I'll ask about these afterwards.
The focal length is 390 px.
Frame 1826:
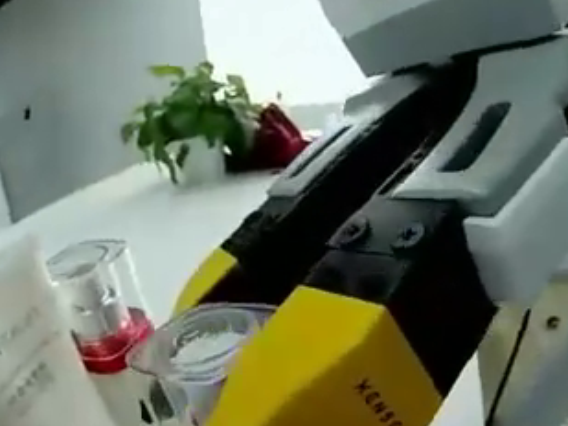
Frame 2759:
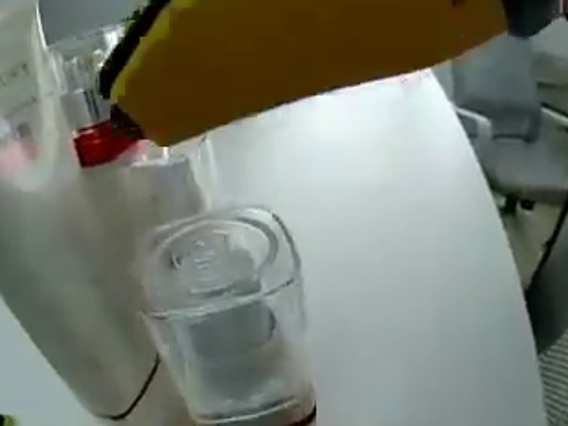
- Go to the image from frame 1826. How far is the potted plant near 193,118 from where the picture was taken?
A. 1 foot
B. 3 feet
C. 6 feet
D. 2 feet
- B. 3 feet
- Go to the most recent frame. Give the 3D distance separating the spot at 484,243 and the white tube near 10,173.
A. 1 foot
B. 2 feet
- A. 1 foot
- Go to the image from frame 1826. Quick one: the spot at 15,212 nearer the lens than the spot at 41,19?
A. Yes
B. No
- B. No
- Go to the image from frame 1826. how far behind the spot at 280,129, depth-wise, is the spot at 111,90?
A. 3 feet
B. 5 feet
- B. 5 feet
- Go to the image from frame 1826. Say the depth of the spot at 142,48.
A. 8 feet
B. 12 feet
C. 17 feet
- A. 8 feet
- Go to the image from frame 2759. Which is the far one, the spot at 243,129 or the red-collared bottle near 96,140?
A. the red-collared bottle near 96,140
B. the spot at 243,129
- B. the spot at 243,129
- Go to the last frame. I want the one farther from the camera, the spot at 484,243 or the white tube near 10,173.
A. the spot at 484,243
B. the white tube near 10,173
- A. the spot at 484,243
